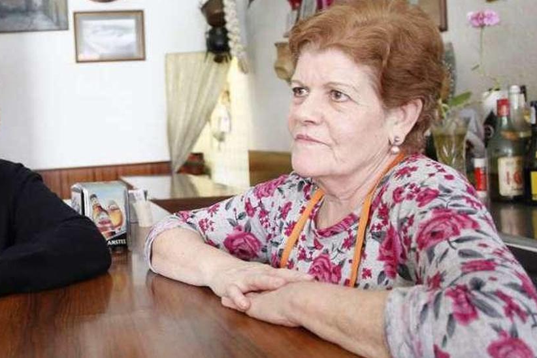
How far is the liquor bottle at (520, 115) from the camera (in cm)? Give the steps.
Edge pixels: (516, 84), (524, 145)
Actual size ≈ 19.4 cm
Size in pixels = sqrt((524 - 516)^2 + (145 - 84)^2) = 62 px
Focal length ≈ 660 px
Depth = focal length * actual size / size in pixels = 660 * 19.4 / 62 = 206.5 cm
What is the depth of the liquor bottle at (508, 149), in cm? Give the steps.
Edge pixels: (501, 98), (508, 201)
Actual size ≈ 32.3 cm
Size in pixels = sqrt((508 - 501)^2 + (201 - 98)^2) = 103 px
Depth = focal length * actual size / size in pixels = 660 * 32.3 / 103 = 207.0 cm
